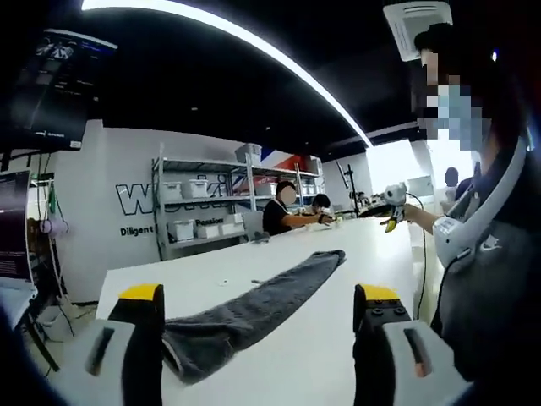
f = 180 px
Okay, the point at (x=181, y=200) versus the point at (x=235, y=181): which one's closer to the camera?
That would be the point at (x=181, y=200).

What's the distance to the point at (x=195, y=243) from the camera position? (Unit: m) Roughly is fine.
The depth is 2.2 m.

Is distance camera to the point at (x=369, y=276) smaller than 0.3 m? Write 1 for yes and 0 for no.
0

Could you estimate how far the point at (x=160, y=223) is from the camera? (Unit: m) Roughly is fine.
The depth is 2.4 m.

Is the point at (x=297, y=158) more remote from the camera than the point at (x=133, y=162)? Write 1 for yes and 0 for no.
1

